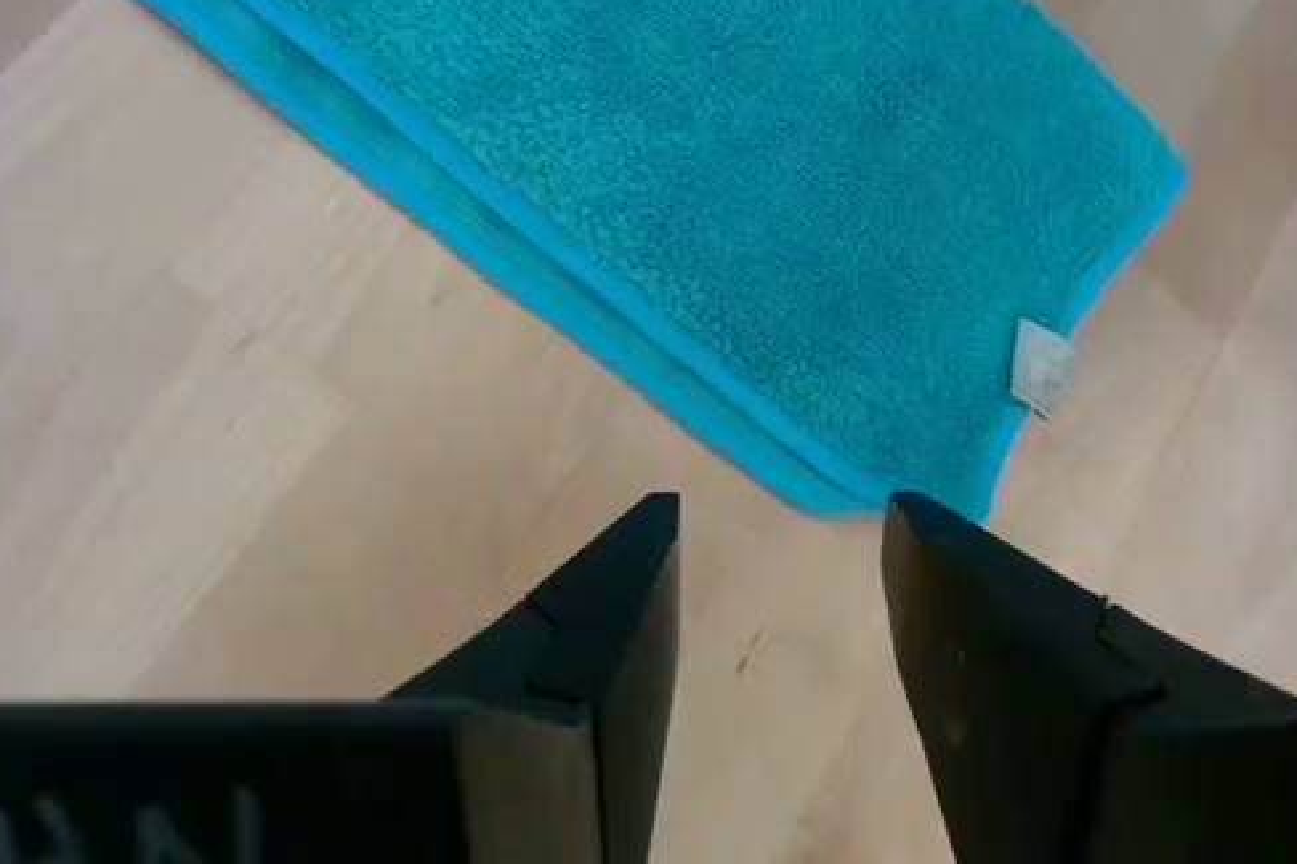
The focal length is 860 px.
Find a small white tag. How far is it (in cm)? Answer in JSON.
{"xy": [1043, 368], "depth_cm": 23.9}
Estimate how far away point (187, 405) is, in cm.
17.5
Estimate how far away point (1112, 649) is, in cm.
6.7
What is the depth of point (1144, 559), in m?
0.25
